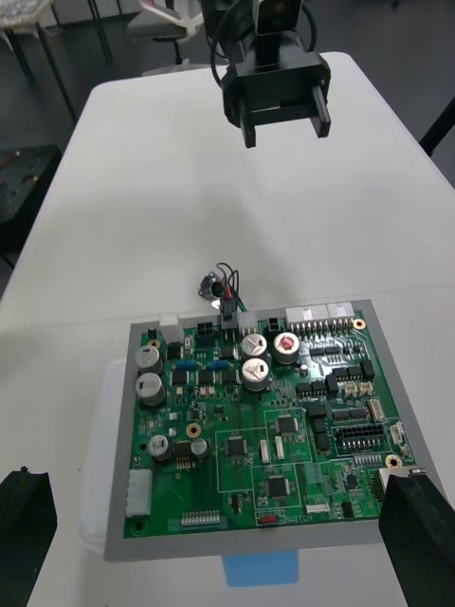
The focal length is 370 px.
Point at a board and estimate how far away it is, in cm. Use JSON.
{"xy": [296, 448], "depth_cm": 22.8}
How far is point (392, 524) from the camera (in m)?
0.10
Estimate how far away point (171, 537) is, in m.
0.20
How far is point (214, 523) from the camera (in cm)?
20.7
